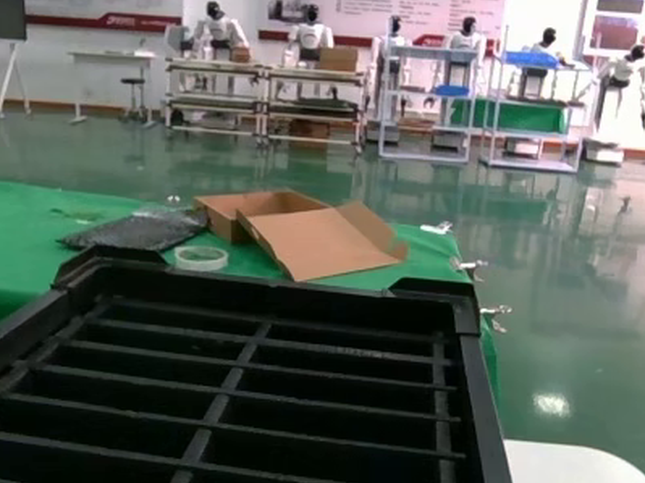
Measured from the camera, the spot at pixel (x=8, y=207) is 1.3 m away.
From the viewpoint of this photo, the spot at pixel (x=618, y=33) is 6.4 m away.
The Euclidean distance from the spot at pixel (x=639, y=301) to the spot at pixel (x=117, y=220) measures 3.0 m.
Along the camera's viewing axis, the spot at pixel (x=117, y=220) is 1.3 m out.
